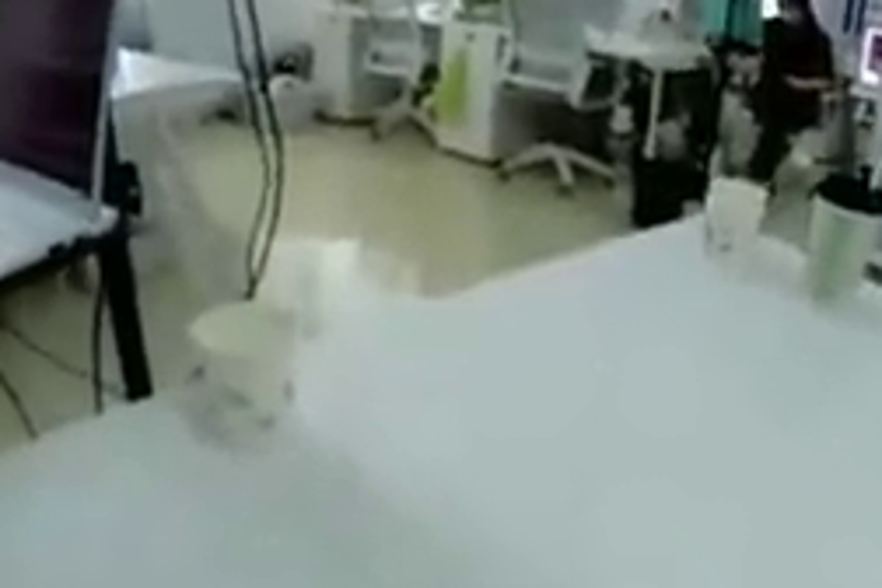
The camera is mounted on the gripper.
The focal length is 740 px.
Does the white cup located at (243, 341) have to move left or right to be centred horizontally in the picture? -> Right.
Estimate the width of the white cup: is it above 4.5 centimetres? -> Yes.
